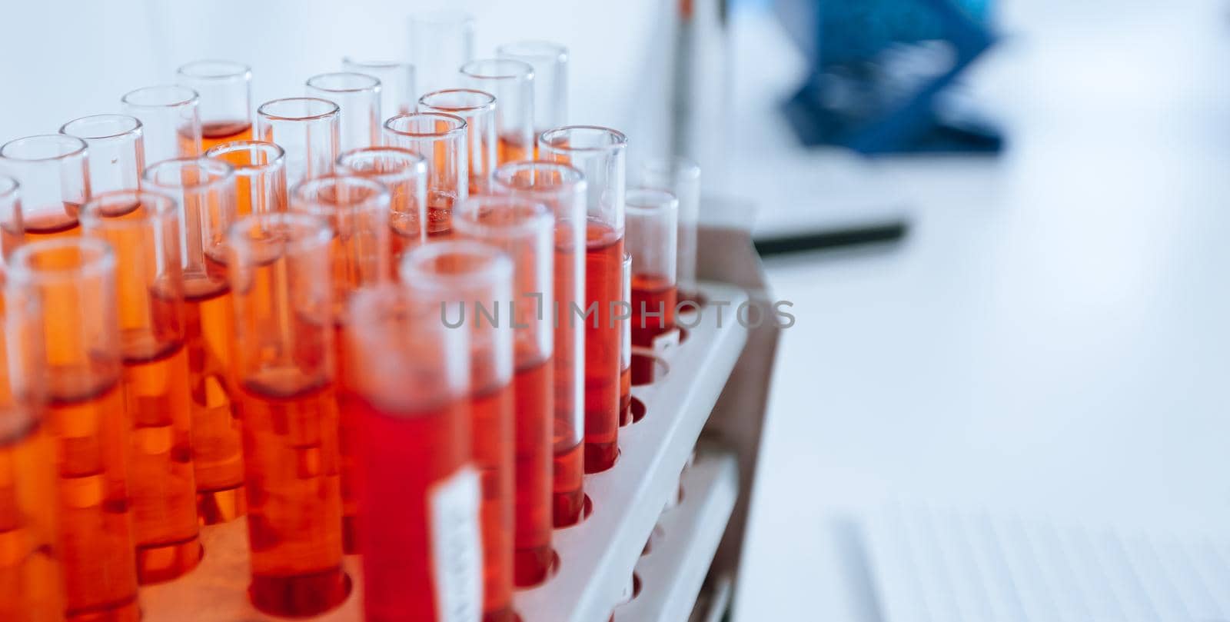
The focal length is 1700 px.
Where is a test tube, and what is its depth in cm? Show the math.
Location: (287, 412)
Edges: (280, 213), (298, 615)
Size in pixels = sqrt((298 - 280)^2 + (615 - 213)^2) = 402 px
Physical size ≈ 6.6 cm
Distance from the camera = focal length * physical size / size in pixels = 1700 * 6.6 / 402 = 27.9 cm
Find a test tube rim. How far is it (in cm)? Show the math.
Location: (194, 161)
Edges: (141, 174), (234, 172)
Size in pixels = sqrt((234 - 141)^2 + (174 - 172)^2) = 93 px
Physical size ≈ 1.6 cm
Distance from the camera = focal length * physical size / size in pixels = 1700 * 1.6 / 93 = 29.2 cm
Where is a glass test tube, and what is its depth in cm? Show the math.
Location: (151, 375)
Edges: (133, 191), (170, 578)
Size in pixels = sqrt((170 - 133)^2 + (578 - 191)^2) = 389 px
Physical size ≈ 6.6 cm
Distance from the camera = focal length * physical size / size in pixels = 1700 * 6.6 / 389 = 28.8 cm
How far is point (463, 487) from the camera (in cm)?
25.7
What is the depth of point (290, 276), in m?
0.270
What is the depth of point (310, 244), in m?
0.267
